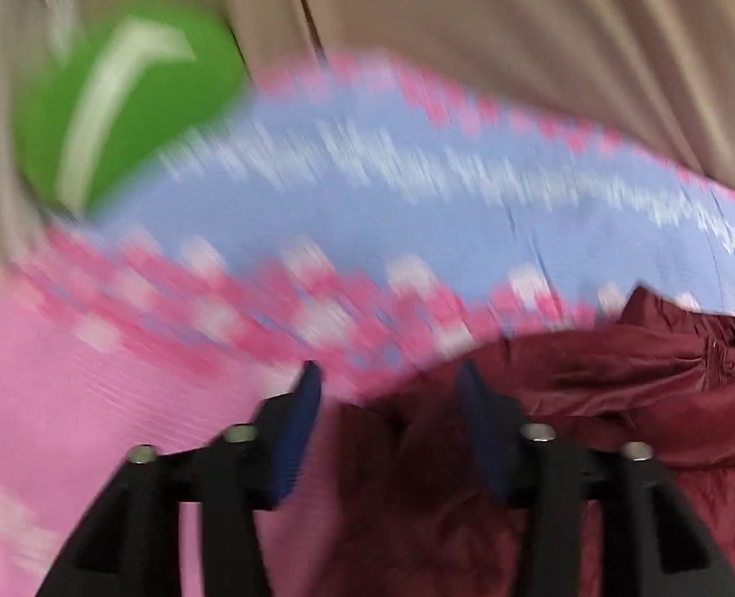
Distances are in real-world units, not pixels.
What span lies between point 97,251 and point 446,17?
0.46 m

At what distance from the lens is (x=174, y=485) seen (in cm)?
6.8

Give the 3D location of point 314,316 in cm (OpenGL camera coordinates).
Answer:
(-3.7, -1.3, -24.4)

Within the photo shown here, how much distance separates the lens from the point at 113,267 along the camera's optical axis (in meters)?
0.28

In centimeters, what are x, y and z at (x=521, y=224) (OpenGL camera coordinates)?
(13.6, 6.5, -28.1)

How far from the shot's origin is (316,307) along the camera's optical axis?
0.813 ft

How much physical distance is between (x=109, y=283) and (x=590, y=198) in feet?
1.57

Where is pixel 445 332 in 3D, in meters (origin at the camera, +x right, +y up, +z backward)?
(0.053, -0.024, -0.235)

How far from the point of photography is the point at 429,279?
25.9 cm

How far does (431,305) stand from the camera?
0.25 metres

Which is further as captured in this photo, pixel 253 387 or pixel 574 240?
pixel 574 240

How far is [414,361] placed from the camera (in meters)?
0.22

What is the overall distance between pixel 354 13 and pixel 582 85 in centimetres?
28.4

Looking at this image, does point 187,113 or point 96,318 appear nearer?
point 96,318

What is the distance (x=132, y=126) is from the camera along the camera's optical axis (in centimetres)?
30.0

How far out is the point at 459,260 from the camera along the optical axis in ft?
0.87

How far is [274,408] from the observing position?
0.09m

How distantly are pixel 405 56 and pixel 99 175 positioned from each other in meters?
0.39

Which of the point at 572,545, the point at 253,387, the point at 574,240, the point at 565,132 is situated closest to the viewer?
the point at 572,545

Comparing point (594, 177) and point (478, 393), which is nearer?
point (478, 393)

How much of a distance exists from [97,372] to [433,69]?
1.538ft

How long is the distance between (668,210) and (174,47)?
628 mm

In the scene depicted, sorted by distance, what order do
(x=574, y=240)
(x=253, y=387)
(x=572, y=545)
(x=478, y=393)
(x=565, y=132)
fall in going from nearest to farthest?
(x=572, y=545) → (x=478, y=393) → (x=253, y=387) → (x=574, y=240) → (x=565, y=132)
